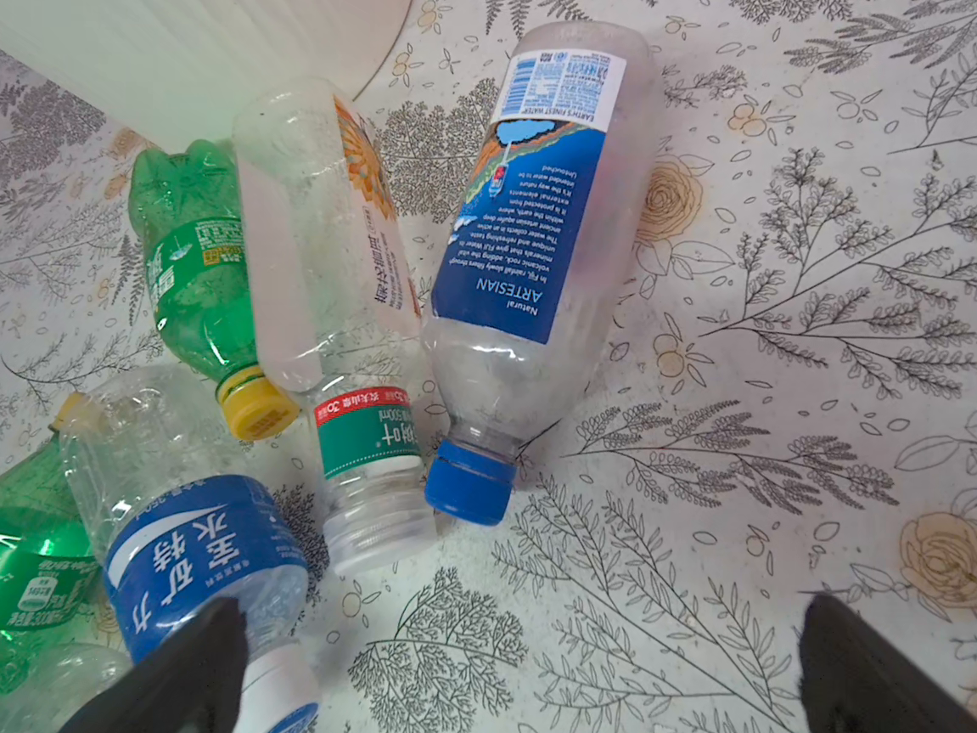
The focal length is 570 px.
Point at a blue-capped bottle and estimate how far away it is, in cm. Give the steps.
Position in the image: (536, 257)
Edges: (452, 514), (613, 24)
Size in pixels = √((613 − 452)² + (514 − 24)²) = 516 px
Actual size ≈ 17.5 cm
Depth = focal length × actual size ÷ size in pixels = 570 × 17.5 ÷ 516 = 19.3 cm
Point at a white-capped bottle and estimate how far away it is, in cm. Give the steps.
Position in the image: (332, 289)
Edges: (282, 87), (389, 562)
Size in pixels = √((389 − 282)² + (562 − 87)²) = 487 px
Actual size ≈ 20.5 cm
Depth = focal length × actual size ÷ size in pixels = 570 × 20.5 ÷ 487 = 24.0 cm
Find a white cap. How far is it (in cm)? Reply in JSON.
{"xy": [281, 696], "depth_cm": 19.6}
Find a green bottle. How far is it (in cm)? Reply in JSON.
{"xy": [185, 189], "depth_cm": 28.9}
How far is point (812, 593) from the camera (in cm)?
18.7
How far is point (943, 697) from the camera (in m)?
0.07
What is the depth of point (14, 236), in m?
0.44
